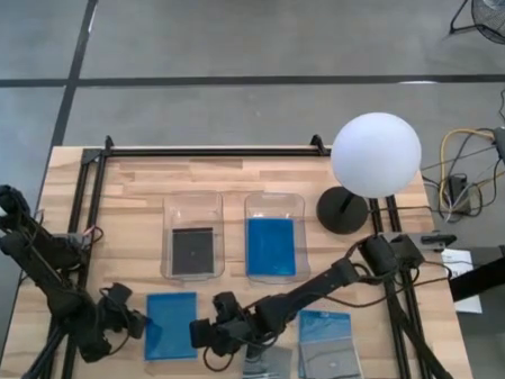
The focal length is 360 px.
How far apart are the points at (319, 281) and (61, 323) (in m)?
0.553
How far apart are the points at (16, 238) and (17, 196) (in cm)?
8.5
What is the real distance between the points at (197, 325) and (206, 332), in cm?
2.9
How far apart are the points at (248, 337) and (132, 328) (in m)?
0.278
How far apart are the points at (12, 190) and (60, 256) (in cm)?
24.2
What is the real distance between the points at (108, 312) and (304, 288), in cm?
46.4
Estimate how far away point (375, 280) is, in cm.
67.9
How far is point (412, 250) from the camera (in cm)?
88.2
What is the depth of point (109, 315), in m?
0.850
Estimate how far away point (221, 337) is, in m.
0.734
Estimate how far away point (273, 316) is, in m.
0.733
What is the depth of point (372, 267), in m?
0.700
